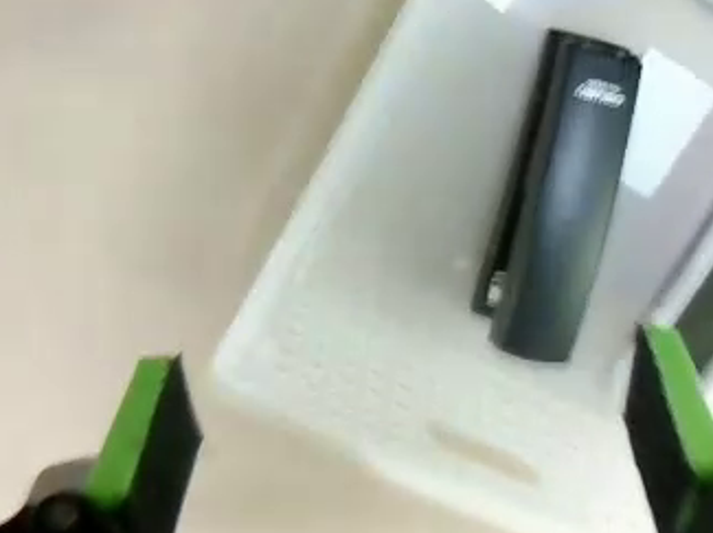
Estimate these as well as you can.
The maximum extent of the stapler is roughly 12.3 centimetres.
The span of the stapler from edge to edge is 4.2 centimetres.
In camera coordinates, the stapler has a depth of 28.7 centimetres.
